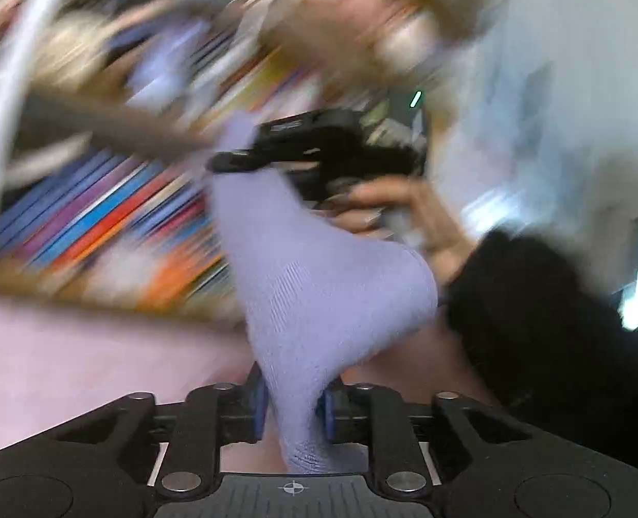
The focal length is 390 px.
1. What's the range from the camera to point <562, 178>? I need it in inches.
about 79.8 inches
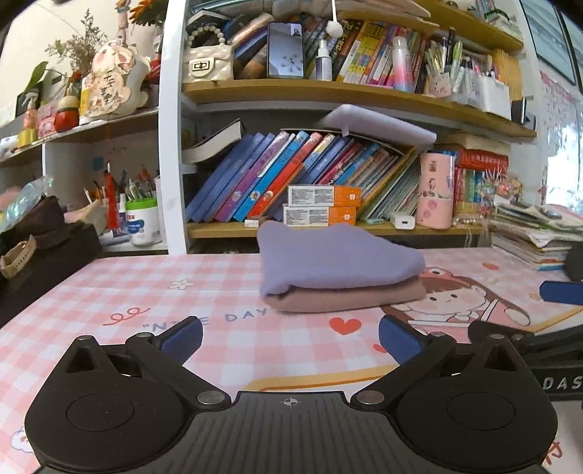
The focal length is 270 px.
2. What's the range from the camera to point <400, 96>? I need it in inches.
about 17.7 inches
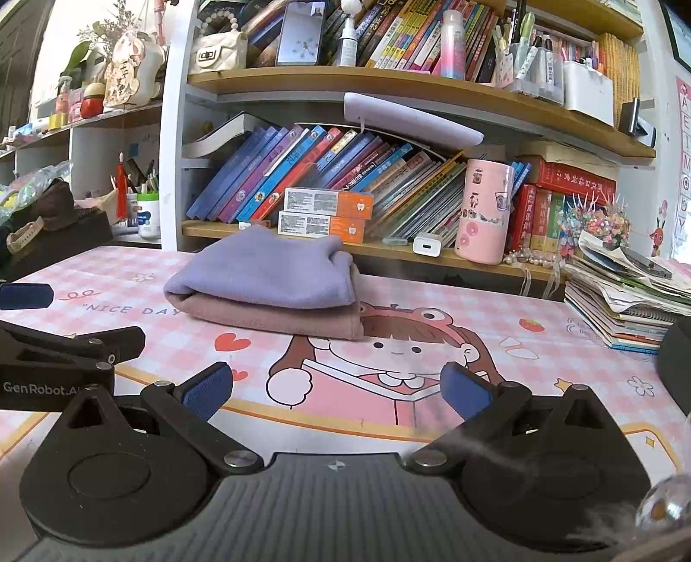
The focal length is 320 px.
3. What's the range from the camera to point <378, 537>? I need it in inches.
about 1.4 inches
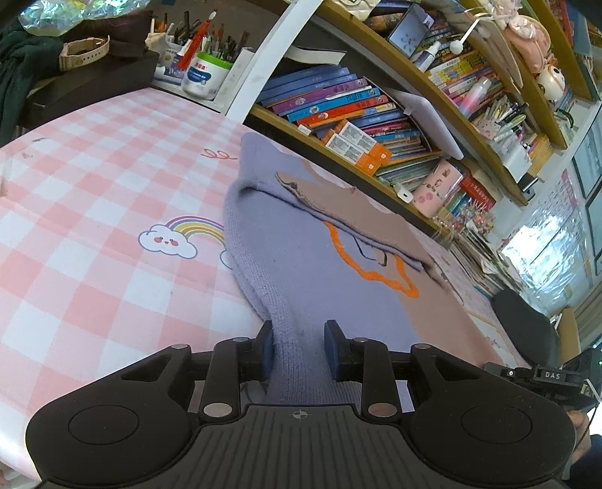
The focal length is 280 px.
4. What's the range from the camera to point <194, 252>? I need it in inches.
about 7.3 inches
